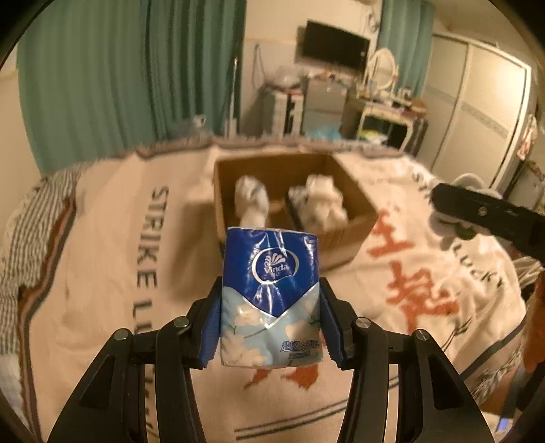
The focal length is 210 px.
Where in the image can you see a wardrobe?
(477, 112)

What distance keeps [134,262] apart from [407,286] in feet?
1.620

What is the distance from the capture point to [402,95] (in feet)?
5.785

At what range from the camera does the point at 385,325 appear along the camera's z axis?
0.255m

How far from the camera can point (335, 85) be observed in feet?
4.856

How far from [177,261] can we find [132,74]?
175.0 cm

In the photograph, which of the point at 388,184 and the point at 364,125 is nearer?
the point at 388,184

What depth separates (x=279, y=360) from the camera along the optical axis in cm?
8.5

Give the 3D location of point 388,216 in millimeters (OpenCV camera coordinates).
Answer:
(276, -31, 437)

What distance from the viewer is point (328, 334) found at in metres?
0.083

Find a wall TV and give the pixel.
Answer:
[332, 49]

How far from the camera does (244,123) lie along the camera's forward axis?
197.0 cm

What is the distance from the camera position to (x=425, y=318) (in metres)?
0.249

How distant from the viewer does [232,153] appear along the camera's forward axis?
519 mm

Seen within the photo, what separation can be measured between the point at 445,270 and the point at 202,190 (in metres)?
0.557

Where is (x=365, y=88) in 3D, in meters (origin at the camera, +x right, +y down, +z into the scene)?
(0.991, -1.470, 1.672)

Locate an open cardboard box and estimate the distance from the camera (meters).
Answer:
[292, 163], 0.376 meters

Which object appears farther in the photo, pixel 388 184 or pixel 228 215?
pixel 388 184

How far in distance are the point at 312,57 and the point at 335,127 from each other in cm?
77.5

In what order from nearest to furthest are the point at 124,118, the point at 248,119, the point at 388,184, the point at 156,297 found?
the point at 156,297
the point at 388,184
the point at 124,118
the point at 248,119
